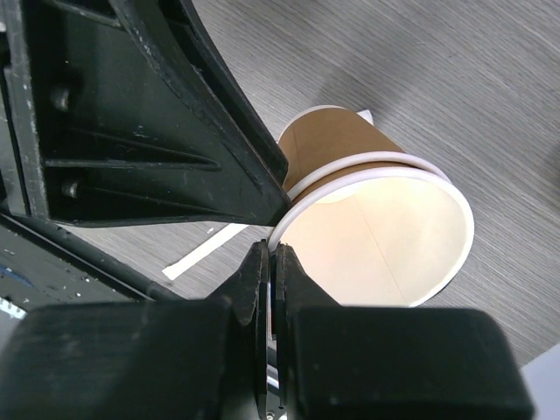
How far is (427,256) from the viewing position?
0.547 ft

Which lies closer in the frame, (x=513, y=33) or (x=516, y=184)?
(x=513, y=33)

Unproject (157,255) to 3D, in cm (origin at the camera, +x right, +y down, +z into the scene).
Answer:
(-13.2, 4.9, 36.3)

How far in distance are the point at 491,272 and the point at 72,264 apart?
1.445 feet

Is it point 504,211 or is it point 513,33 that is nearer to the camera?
point 513,33

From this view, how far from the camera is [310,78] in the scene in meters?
0.268

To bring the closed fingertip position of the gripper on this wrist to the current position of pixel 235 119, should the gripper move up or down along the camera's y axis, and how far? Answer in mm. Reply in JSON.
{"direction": "up", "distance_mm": 52}

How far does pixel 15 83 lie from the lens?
0.249 ft

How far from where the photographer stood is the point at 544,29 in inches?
9.24

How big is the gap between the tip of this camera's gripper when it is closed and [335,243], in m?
0.057

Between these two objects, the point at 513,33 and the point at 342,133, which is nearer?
the point at 342,133

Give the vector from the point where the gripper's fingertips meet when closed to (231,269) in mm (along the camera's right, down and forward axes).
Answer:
(-49, 44, 208)

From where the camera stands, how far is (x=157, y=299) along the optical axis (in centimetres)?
40.5

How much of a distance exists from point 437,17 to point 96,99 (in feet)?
0.794

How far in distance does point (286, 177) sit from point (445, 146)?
18.4 centimetres

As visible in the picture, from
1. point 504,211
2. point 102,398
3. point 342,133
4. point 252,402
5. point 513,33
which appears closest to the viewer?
point 102,398

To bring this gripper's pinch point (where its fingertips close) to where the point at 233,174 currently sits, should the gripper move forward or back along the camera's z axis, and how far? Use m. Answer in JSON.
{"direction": "back", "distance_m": 0.034}

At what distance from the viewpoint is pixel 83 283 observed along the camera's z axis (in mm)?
394

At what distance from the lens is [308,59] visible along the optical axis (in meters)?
0.263

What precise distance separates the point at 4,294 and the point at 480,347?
1.745 ft

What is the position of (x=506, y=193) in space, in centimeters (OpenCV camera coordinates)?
(18.9, -1.3, 28.5)

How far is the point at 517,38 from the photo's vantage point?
0.782 ft

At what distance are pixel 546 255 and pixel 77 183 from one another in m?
0.364

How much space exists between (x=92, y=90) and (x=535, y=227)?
343mm

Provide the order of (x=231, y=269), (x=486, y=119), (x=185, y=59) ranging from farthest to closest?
(x=231, y=269), (x=486, y=119), (x=185, y=59)

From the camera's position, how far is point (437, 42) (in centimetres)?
24.6

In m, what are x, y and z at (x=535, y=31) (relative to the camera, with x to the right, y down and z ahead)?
(0.176, -0.124, 0.236)
